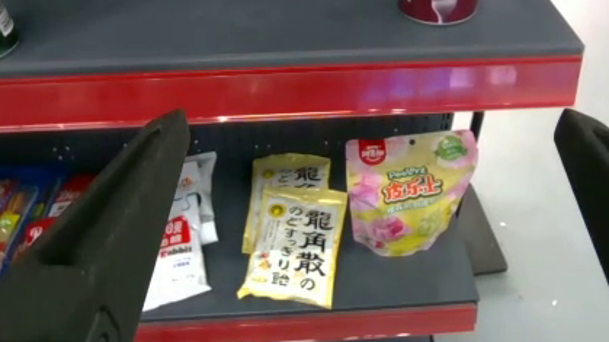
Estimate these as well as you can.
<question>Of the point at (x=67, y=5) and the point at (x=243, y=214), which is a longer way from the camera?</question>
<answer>The point at (x=243, y=214)</answer>
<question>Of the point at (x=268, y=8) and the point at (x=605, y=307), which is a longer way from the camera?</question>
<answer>The point at (x=605, y=307)</answer>
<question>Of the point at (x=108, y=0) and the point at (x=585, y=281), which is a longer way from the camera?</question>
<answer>The point at (x=585, y=281)</answer>
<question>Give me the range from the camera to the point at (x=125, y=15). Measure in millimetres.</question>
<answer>411 millimetres</answer>
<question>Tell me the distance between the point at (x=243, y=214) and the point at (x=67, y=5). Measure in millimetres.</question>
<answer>448 millimetres</answer>
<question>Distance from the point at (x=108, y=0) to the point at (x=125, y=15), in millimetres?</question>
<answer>39 millimetres</answer>
